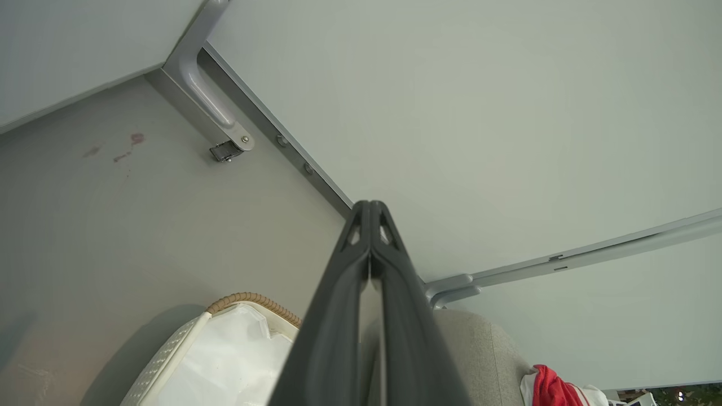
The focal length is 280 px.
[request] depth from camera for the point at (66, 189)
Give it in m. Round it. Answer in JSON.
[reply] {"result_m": 0.36}
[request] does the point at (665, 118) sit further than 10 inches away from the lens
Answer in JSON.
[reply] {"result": true}
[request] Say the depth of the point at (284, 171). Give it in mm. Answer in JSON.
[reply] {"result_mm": 711}
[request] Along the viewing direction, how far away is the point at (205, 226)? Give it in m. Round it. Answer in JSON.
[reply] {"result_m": 0.50}
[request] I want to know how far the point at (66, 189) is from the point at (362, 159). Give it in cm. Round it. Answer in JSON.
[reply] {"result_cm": 52}
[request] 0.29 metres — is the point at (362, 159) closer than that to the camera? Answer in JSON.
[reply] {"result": false}
